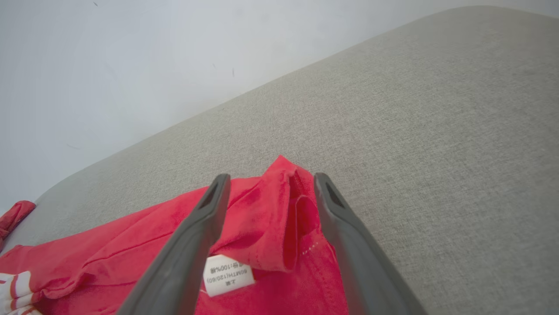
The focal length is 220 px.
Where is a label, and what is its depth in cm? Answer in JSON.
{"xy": [228, 274], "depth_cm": 11.8}
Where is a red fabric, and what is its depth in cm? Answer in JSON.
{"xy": [72, 291], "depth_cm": 18.8}
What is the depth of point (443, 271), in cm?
10.5
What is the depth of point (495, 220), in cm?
10.8
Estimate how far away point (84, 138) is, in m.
0.590
